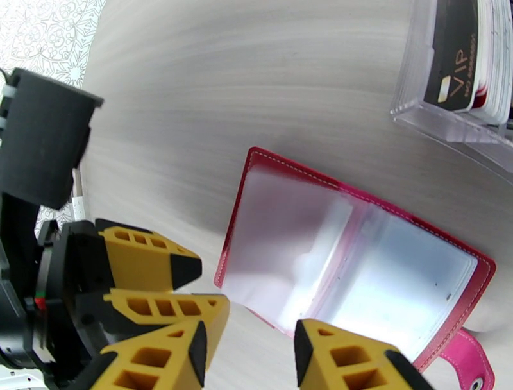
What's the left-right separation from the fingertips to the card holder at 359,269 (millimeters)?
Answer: right by 52 mm
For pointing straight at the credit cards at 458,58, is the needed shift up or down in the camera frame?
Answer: up
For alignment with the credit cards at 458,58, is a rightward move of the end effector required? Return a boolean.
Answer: true
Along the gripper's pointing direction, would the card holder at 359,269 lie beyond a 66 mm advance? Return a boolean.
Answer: false
